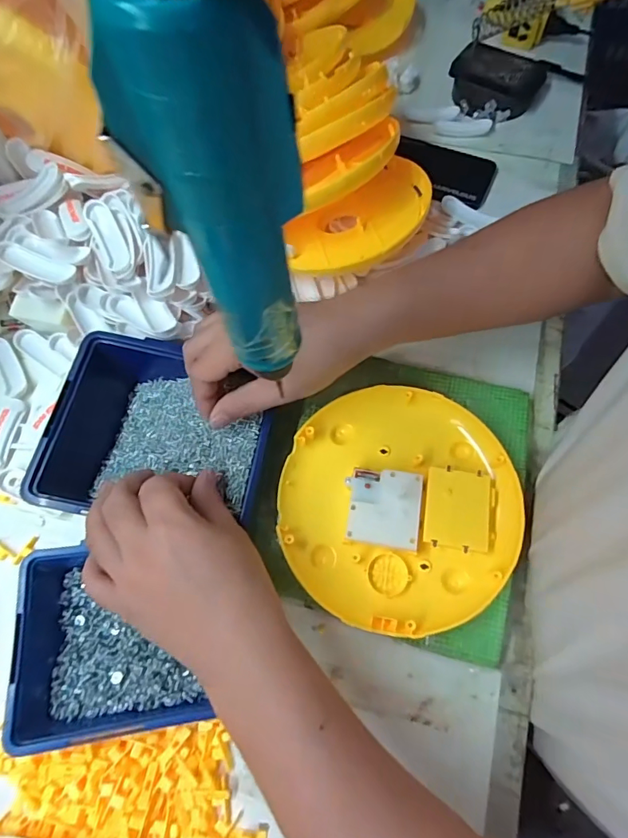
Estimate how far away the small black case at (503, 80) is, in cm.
56.4
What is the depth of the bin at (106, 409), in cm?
37.7
